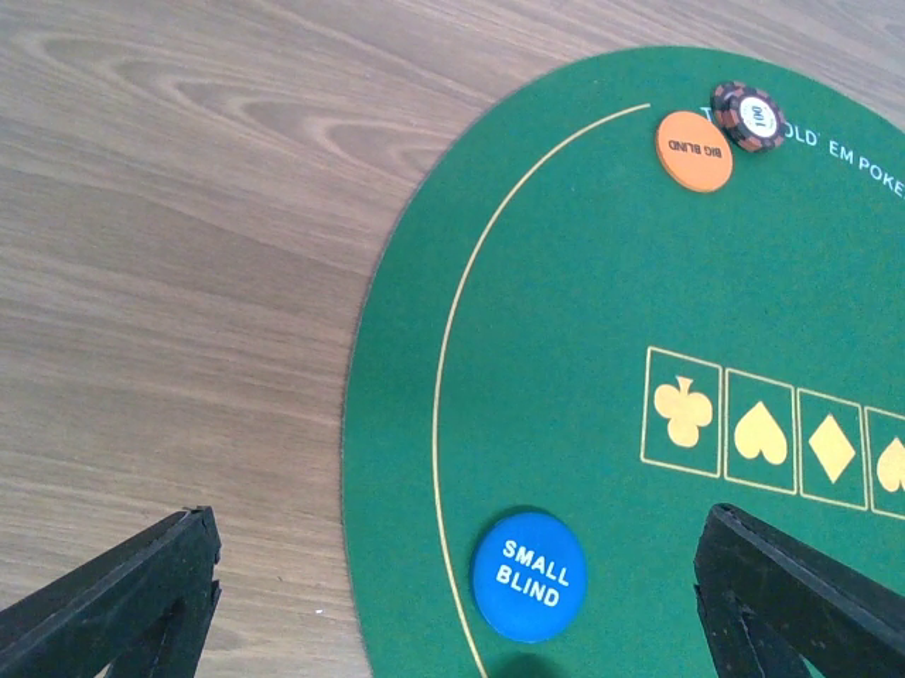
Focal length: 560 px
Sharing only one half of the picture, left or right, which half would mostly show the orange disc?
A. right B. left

A. right

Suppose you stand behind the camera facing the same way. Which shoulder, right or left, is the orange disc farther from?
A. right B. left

B. left

